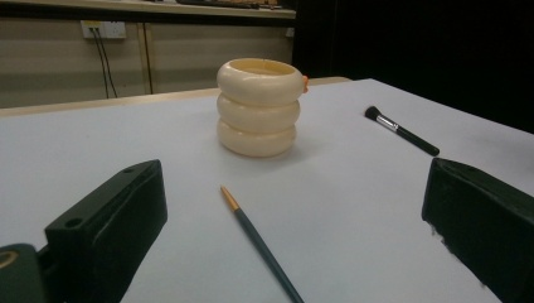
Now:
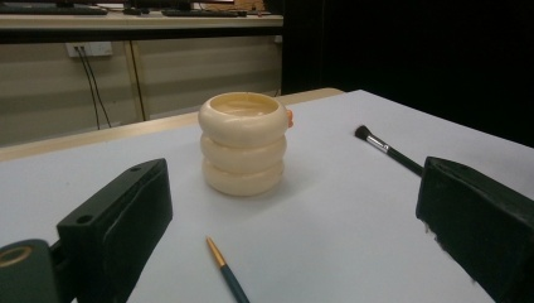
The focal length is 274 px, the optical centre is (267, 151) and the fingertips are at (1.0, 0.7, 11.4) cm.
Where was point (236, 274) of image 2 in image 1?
[249, 217]
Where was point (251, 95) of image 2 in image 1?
[267, 62]
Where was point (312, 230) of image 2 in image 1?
[323, 189]
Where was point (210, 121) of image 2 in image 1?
[229, 80]
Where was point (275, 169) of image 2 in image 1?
[287, 133]
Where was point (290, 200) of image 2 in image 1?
[301, 163]
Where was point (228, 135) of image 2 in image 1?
[246, 92]
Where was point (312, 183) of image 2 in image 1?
[323, 152]
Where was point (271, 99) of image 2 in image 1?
[287, 65]
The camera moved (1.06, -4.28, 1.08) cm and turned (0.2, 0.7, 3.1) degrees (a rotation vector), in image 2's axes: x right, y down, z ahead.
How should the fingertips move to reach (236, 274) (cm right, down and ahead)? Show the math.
Same point in image 1: (249, 217)
Lens distortion: small
With the camera's turn undone = (249, 217) rotated by (-0.2, -0.7, -3.1) degrees = (249, 219)
Parallax in y = 219 - 274 = -55 px
Pixels from centre = 219 - 151 = 68 px
Depth = (focal length · move down - pixels from centre · move ahead) / parallax = (274 · (-4.28) - 68 · 1.08) / (-55) = (-1172.72 - 73.44) / (-55) = -1246.16 / (-55) = 22.7 cm
Right of the camera = (x - centre x) · depth / focal length = (236 - 267) · 22.7 / 274 = -2.6 cm
Down from the camera = (y - centre y) · depth / focal length = (274 - 151) · 22.7 / 274 = 10.2 cm
Offset = (right, down, depth) - fingertips = (-2.6, 10.2, 22.7) - (1.0, 0.7, 11.4) = (-3.6, 9.5, 11.3) cm
Between the fingers? no
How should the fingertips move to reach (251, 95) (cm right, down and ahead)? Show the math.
Same point in image 1: (267, 62)
Lens distortion: small
With the camera's turn undone = (267, 62) rotated by (-0.2, -0.7, -3.1) degrees = (259, 63)
Parallax in y = 63 - 95 = -32 px
Pixels from centre = 63 - 151 = -88 px
Depth = (focal length · move down - pixels from centre · move ahead) / parallax = (274 · (-4.28) - (-88) · 1.08) / (-32) = (-1172.72 - (-95.04)) / (-32) = -1077.68 / (-32) = 33.7 cm
Right of the camera = (x - centre x) · depth / focal length = (251 - 267) · 33.7 / 274 = -2.0 cm
Down from the camera = (y - centre y) · depth / focal length = (95 - 151) · 33.7 / 274 = -6.9 cm
Offset = (right, down, depth) - fingertips = (-2.0, -6.9, 33.7) - (1.0, 0.7, 11.4) = (-3.0, -7.6, 22.3) cm
Between the fingers? no
